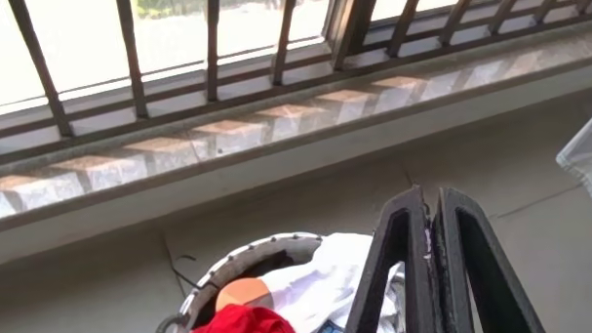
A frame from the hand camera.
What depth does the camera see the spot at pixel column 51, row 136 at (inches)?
The depth is 44.5 in.

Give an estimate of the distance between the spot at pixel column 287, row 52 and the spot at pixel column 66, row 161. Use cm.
The distance is about 45.7 cm.

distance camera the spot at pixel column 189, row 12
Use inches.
43.9 in, roughly.

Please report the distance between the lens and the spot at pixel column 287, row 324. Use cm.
Its depth is about 99.8 cm.

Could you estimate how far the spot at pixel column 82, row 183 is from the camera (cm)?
Looks like 119.9 cm.

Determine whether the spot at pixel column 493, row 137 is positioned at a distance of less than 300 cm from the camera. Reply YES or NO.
YES

